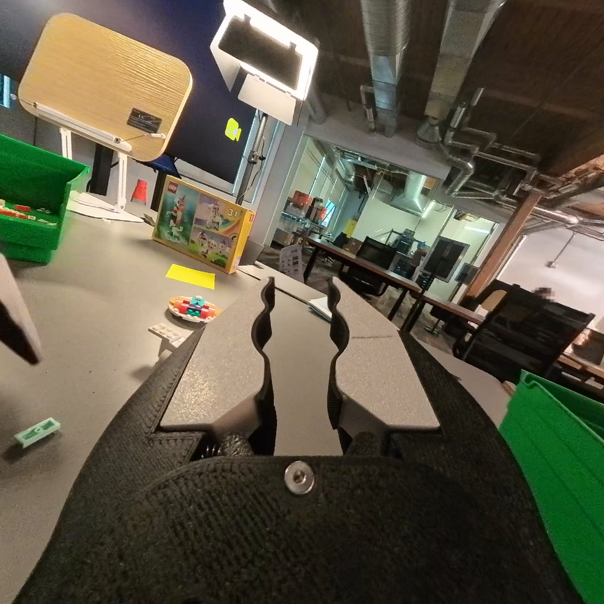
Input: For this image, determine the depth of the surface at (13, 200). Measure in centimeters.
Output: 44.2 cm.
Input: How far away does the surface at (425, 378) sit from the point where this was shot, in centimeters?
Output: It's roughly 7.5 cm from the lens.
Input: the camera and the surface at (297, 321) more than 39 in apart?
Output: no
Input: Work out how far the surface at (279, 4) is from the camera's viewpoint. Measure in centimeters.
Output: Roughly 280.2 cm from the viewpoint.
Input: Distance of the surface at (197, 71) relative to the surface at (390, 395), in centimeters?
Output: Just about 229.7 cm.
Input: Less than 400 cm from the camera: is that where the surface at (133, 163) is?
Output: yes
